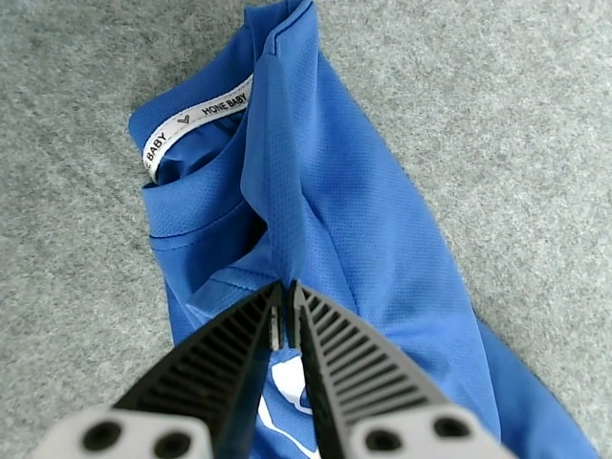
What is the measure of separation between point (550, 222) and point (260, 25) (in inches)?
7.42

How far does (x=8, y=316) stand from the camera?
18.5 centimetres

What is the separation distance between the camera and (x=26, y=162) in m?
0.185

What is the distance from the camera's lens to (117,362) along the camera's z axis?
0.643 feet

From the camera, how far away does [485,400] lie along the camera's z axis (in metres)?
0.222

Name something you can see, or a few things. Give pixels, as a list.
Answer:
- blue shirt (343, 210)

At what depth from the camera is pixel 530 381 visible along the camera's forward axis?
0.236 m

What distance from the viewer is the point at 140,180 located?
7.70 inches

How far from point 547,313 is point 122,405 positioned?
0.787 ft

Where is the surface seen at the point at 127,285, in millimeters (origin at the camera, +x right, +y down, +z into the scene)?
(-81, 25, 196)

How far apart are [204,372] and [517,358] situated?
0.682 feet

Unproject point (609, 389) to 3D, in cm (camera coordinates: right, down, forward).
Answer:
(18.2, 9.5, 25.8)

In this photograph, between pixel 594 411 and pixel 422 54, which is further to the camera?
pixel 594 411

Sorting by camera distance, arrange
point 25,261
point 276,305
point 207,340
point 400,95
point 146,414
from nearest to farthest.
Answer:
point 146,414
point 207,340
point 276,305
point 25,261
point 400,95

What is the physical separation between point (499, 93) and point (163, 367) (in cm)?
22.4

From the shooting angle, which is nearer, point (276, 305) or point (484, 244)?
point (276, 305)

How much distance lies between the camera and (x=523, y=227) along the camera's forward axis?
24.2cm

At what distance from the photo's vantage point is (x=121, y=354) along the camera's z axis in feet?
0.644
